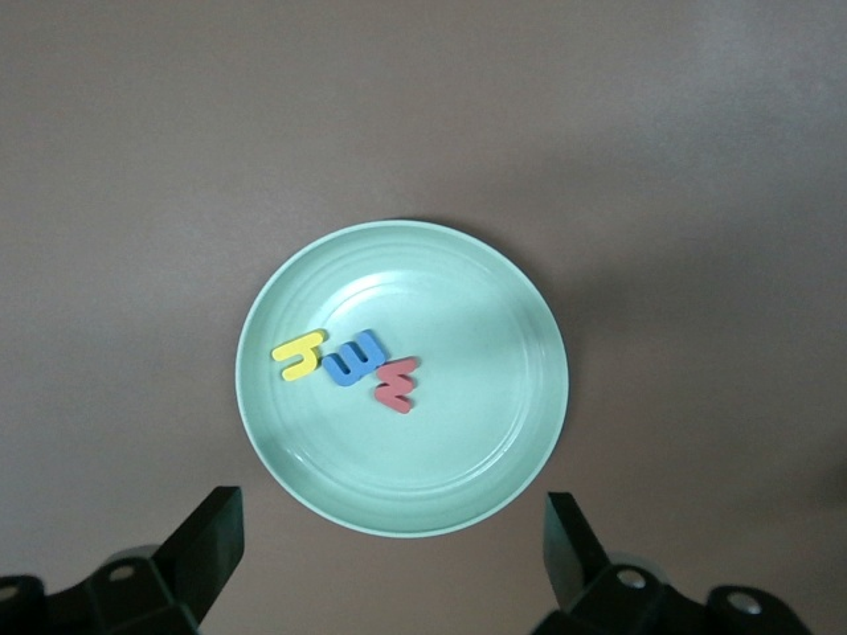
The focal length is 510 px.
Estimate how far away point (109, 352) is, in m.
0.337
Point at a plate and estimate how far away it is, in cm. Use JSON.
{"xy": [442, 300], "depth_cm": 31.6}
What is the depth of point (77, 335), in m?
0.335
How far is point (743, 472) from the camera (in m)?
0.335
